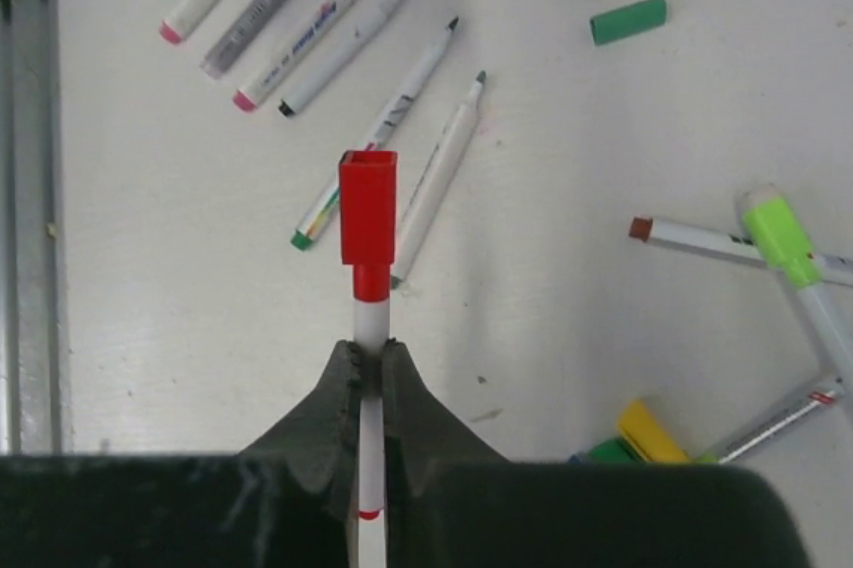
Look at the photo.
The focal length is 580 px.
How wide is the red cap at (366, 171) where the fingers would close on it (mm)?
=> 11 millimetres.
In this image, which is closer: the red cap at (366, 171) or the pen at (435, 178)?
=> The red cap.
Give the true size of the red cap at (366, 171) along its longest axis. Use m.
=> 0.033 metres.
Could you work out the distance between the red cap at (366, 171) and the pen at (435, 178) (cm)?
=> 15.4 centimetres.
